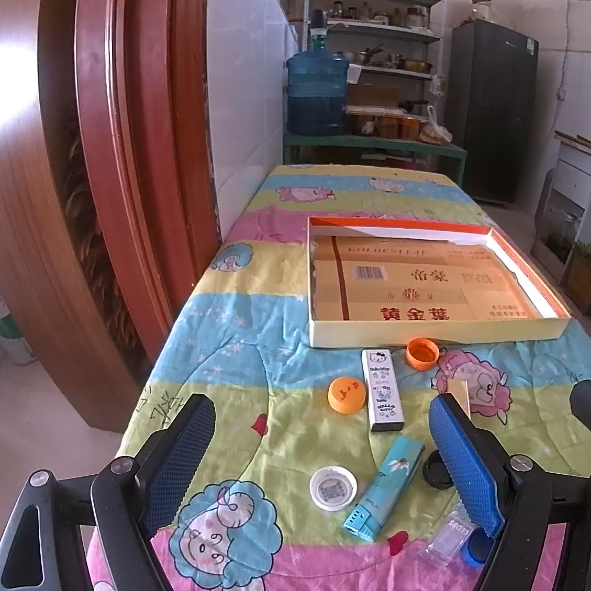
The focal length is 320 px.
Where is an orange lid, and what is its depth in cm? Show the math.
Location: (346, 394)
Edges: (327, 395), (366, 395)
Size in pixels = 366 - 327 = 39 px
Physical size ≈ 3.0 cm
Distance = focal length · physical size / size in pixels = 320 · 3.0 / 39 = 24.6 cm
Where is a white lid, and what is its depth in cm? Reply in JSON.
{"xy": [331, 484], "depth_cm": 19.6}
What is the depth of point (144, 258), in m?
0.366
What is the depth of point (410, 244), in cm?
46.1
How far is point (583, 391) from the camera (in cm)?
11.2
